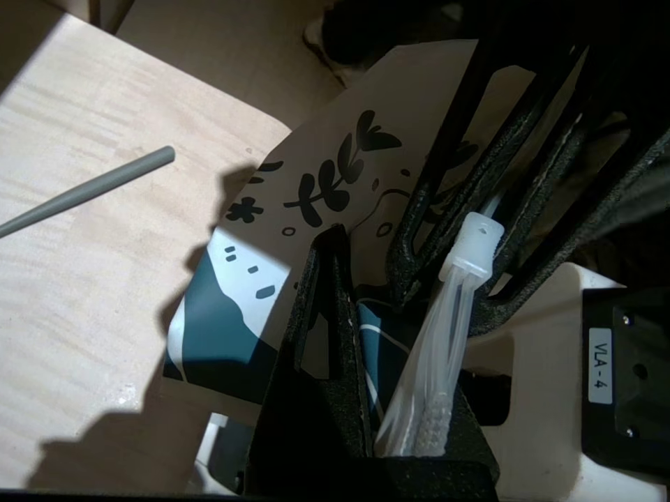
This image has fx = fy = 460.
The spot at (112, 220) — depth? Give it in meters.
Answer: 0.295 m.
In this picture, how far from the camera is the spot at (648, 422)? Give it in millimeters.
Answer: 230 mm.
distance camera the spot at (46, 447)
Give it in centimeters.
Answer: 23.9 cm.
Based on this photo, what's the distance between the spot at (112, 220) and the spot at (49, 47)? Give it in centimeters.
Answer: 14.0 cm.
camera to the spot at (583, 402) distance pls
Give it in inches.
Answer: 9.4 in.
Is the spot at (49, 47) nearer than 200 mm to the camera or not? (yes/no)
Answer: No.
